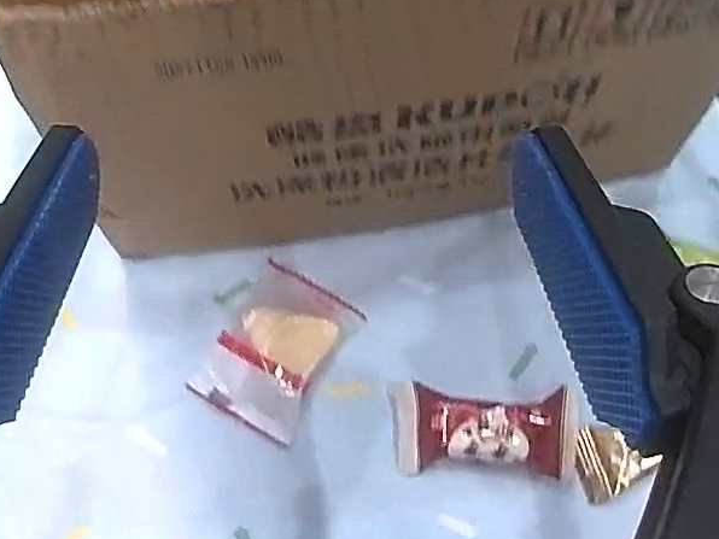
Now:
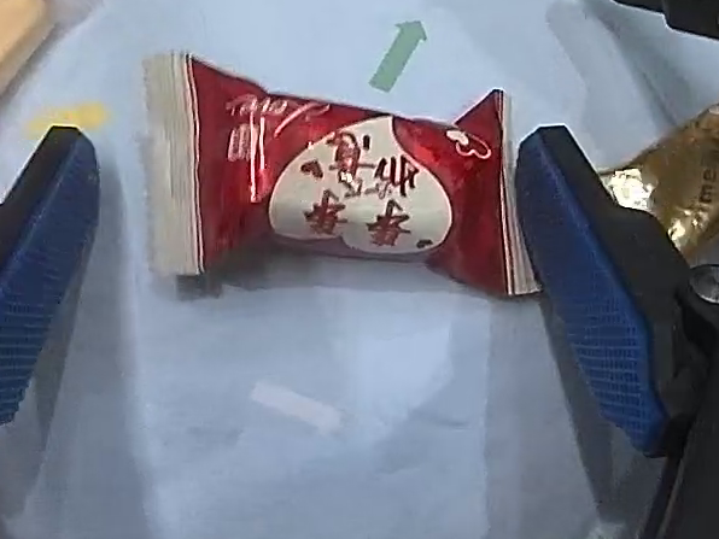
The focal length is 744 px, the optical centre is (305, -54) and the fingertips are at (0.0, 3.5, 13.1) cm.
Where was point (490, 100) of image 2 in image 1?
[558, 392]
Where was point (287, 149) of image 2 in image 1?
[457, 422]
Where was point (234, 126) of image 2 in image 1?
[434, 414]
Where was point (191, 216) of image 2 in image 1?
[414, 448]
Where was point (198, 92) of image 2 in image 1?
[418, 398]
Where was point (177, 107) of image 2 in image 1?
[409, 404]
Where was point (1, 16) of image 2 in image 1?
[316, 337]
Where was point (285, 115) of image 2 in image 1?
[457, 408]
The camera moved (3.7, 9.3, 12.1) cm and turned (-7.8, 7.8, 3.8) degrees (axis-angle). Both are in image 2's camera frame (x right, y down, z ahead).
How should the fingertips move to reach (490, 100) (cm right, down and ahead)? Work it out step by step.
Same point in image 1: (558, 392)
Lens distortion: too large to triangulate
Depth by eye ≈ 11.9 cm
Right of the camera ≈ 3.1 cm
Down from the camera ≈ 2.6 cm
From the fingertips = (right, down, depth) - fingertips = (3.1, 2.6, 11.9) - (0.0, 3.5, 13.1) = (3.1, -0.9, -1.2) cm
Between the fingers? maybe
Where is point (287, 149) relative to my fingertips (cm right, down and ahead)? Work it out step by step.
Same point in image 1: (457, 422)
Lens distortion: too large to triangulate
Depth by eye ≈ 10.9 cm
Right of the camera = (x - centre x) * depth / focal length = (287 - 305) * 10.9 / 744 = -0.3 cm
Down from the camera = (y - centre y) * depth / focal length = (149 - (-54)) * 10.9 / 744 = 3.0 cm
From the fingertips = (right, down, depth) - fingertips = (-0.3, 3.0, 10.9) - (0.0, 3.5, 13.1) = (-0.3, -0.5, -2.2) cm
Between the fingers? yes
